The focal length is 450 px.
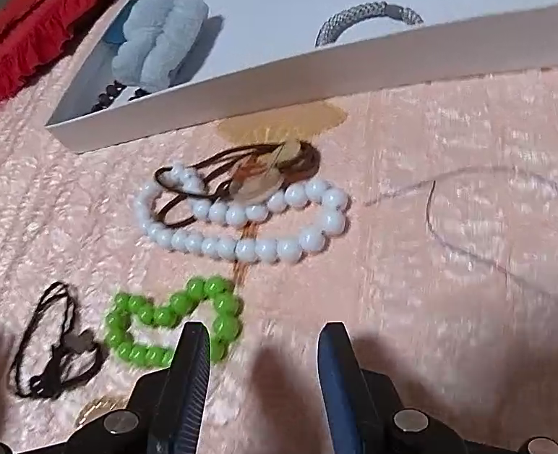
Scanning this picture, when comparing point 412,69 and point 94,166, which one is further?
point 94,166

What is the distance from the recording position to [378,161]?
0.173 m

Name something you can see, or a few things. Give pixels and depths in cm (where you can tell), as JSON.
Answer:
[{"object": "white tray", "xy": [324, 72], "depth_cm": 19.0}, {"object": "grey bangle", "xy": [365, 12]}, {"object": "brown hair tie", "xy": [252, 166]}, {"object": "black cord necklace", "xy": [55, 352]}, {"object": "green bead bracelet", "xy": [173, 318]}, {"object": "white bead necklace", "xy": [238, 218]}]

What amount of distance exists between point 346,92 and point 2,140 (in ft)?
1.393

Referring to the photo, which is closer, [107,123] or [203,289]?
[203,289]

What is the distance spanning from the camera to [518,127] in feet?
0.490

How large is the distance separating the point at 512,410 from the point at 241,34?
0.262 meters

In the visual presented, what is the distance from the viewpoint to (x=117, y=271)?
213 millimetres

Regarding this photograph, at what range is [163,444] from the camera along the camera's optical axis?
7.1 cm

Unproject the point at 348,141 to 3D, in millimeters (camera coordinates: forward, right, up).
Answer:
(186, 30, 36)

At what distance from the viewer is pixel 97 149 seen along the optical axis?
0.292m

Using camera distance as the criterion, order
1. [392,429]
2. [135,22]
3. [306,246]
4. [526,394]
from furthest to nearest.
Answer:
[135,22] → [306,246] → [526,394] → [392,429]

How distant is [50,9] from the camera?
0.427 metres

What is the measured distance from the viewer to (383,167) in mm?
170

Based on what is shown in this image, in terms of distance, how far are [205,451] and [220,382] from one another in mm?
26

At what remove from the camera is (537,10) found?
0.133 metres

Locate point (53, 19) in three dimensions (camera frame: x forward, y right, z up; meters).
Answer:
(0.430, -0.260, 0.242)

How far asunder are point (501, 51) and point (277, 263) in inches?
4.95
